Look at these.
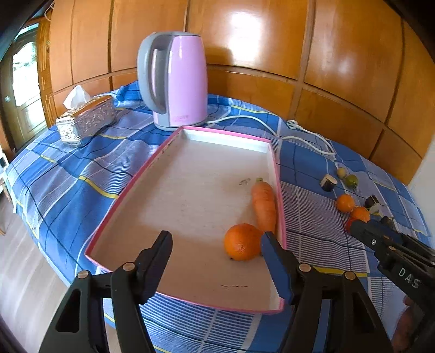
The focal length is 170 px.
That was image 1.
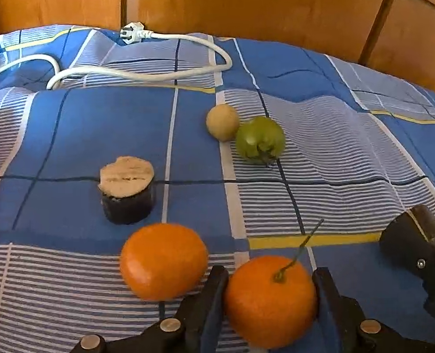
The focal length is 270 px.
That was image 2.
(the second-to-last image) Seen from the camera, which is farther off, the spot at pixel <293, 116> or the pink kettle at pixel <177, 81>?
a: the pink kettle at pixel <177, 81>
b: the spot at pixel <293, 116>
b

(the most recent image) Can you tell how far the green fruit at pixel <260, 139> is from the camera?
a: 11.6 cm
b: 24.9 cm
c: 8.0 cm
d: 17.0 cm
d

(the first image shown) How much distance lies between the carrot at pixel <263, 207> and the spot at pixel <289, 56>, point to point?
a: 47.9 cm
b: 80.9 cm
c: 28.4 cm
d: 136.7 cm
a

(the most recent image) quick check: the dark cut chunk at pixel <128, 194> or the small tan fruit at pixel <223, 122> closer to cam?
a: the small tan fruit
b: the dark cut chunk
b

